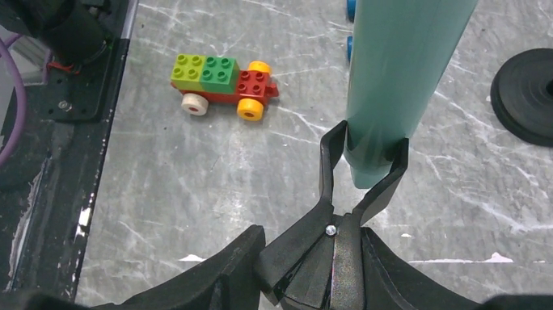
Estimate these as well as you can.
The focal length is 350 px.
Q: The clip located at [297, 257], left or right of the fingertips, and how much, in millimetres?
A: left by 4 millimeters
